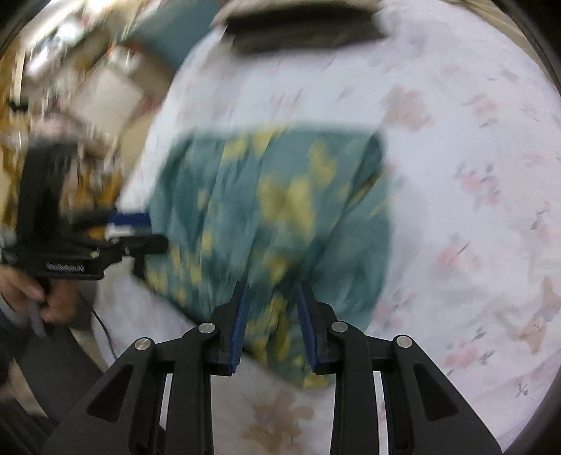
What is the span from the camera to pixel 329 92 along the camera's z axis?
0.188 meters

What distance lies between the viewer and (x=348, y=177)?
136mm

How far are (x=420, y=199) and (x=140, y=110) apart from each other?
2.618 meters

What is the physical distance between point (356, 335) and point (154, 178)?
30.6cm

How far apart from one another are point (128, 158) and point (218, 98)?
168.4 cm

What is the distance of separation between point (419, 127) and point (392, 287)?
138 mm

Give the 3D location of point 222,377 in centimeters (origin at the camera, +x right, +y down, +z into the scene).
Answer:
(-4.3, 12.6, 15.3)

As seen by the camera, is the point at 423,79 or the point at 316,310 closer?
the point at 316,310

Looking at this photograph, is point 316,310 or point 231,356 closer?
point 231,356

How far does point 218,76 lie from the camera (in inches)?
11.70

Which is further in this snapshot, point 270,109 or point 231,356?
point 270,109

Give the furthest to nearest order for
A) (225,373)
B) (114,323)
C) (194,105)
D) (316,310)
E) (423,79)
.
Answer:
(194,105), (114,323), (423,79), (316,310), (225,373)

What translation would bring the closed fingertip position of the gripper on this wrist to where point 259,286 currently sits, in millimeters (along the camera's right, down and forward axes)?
(-9, 0, 16)

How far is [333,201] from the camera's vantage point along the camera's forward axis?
0.136 meters

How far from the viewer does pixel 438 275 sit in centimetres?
11.1

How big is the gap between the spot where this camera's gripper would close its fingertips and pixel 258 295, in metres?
0.020

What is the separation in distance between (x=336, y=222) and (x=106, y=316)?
354 mm

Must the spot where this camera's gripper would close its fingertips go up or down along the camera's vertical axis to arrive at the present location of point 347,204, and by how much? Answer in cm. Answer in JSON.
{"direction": "up", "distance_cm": 5.6}

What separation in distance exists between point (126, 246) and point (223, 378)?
0.151 metres

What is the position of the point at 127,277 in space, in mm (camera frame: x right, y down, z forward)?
(-194, 60, 240)

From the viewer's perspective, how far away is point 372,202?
0.438ft

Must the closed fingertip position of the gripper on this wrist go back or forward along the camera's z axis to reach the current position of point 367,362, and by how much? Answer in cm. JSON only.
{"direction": "back", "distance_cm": 7.4}

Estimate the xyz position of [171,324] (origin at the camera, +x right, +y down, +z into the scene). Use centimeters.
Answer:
(-10.4, 9.5, 19.2)

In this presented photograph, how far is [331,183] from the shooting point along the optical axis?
138 millimetres

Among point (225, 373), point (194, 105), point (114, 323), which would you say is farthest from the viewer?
point (194, 105)

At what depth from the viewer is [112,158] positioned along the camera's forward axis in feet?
4.900

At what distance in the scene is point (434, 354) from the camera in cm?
9.5
